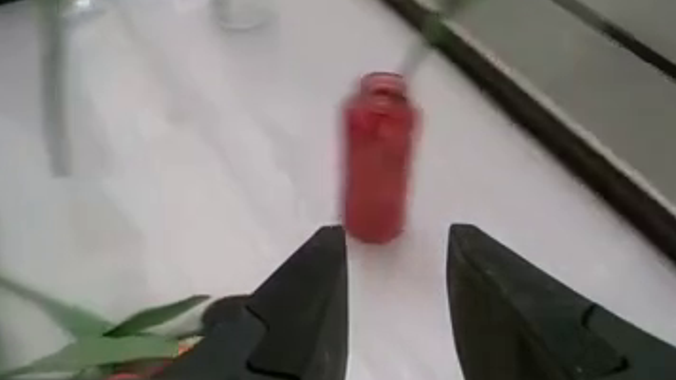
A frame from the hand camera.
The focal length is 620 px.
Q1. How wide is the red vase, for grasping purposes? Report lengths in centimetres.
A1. About 4.4 centimeters, judging by the image.

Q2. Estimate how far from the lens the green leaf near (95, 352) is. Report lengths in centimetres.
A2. I'd say 38.0 centimeters.

